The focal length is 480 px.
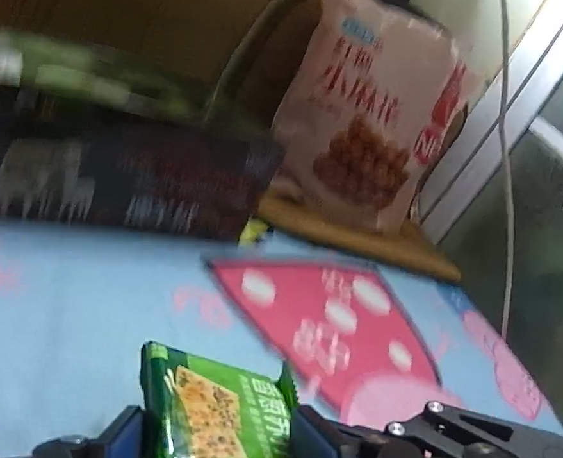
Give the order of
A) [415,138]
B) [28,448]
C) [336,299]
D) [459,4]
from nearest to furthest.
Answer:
1. [28,448]
2. [336,299]
3. [415,138]
4. [459,4]

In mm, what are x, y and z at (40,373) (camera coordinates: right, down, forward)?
(-98, 57, 171)

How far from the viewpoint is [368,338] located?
1.119 feet

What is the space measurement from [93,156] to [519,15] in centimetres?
65.1

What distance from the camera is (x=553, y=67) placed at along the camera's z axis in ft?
1.96

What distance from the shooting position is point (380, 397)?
29.0 centimetres

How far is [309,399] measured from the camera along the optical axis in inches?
9.88

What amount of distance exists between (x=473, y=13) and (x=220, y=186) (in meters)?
0.47

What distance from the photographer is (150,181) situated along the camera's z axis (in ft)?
0.92

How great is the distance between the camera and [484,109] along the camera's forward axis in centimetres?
66.9

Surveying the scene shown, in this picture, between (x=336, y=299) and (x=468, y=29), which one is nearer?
(x=336, y=299)

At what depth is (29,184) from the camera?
9.19 inches

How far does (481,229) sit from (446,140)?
0.14 m

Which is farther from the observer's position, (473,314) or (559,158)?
(559,158)

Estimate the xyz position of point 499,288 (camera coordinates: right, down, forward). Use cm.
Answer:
(31.5, 7.4, 63.3)

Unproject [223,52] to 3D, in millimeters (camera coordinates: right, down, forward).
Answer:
(-53, -175, 447)

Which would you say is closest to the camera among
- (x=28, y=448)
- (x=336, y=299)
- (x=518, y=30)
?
(x=28, y=448)

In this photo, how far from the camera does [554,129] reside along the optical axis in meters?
0.60

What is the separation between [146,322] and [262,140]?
0.14m

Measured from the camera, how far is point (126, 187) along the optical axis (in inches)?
10.68

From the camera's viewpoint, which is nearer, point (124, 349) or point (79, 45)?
point (124, 349)

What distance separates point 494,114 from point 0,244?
668mm

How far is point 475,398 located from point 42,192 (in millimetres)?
360
